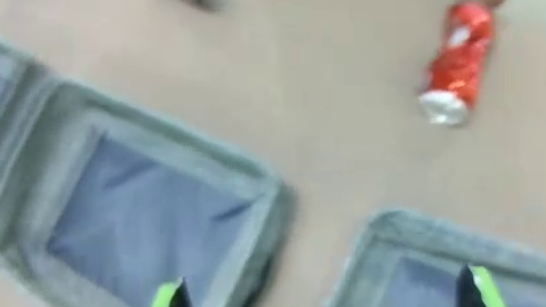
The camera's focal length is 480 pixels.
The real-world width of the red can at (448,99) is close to 4.8 cm.
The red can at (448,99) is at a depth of 44.4 cm.
